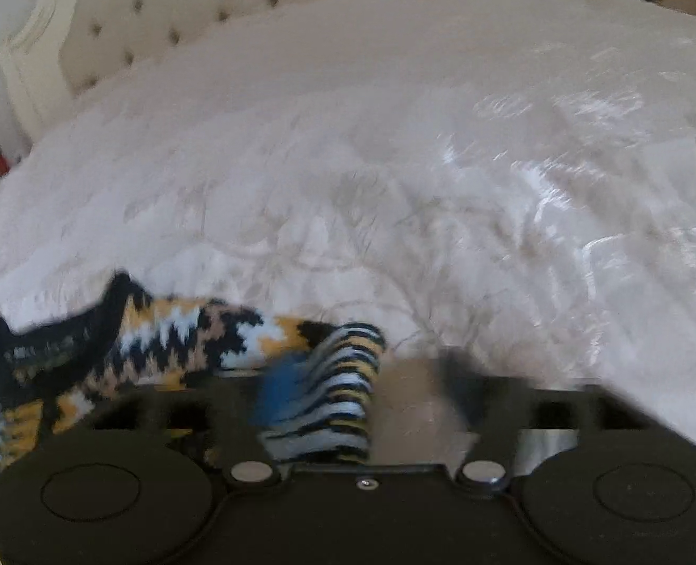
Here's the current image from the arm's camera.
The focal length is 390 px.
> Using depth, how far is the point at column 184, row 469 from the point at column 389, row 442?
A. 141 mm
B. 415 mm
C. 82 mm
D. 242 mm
C. 82 mm
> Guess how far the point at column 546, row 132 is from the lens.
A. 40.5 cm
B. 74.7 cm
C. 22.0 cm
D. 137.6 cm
C. 22.0 cm
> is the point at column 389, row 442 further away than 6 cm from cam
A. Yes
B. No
A. Yes
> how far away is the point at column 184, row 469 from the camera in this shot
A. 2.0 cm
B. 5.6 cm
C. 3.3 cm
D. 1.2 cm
B. 5.6 cm
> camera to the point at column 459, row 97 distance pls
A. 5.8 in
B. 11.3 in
B. 11.3 in
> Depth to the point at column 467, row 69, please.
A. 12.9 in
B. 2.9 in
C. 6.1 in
A. 12.9 in
